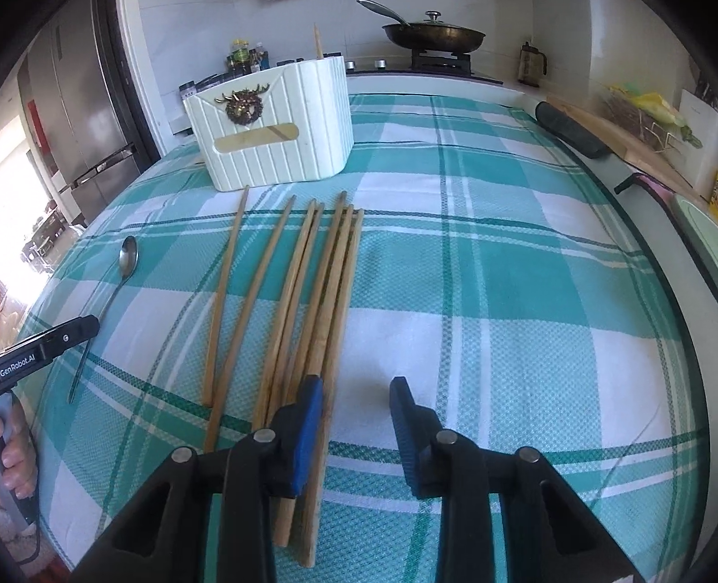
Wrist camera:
shallower of the spot at <198, 189> and the cream utensil holder located at <273, 130>: cream utensil holder located at <273, 130>
depth of the spot at <468, 136> (cm): 33.6
the spot at <318, 339> observed depth (cm): 14.4
the spot at <516, 133> z distance from camera (cm): 36.0
camera-to-spot at <374, 136> distance (cm): 34.2
closest between the spot at <324, 439> and the spot at <413, 518>: spot at <413, 518>
est. distance the cream utensil holder located at <273, 130> to the spot at <413, 518> (cm): 29.9
distance the spot at <198, 189> to the spot at <324, 439> (cm): 34.1
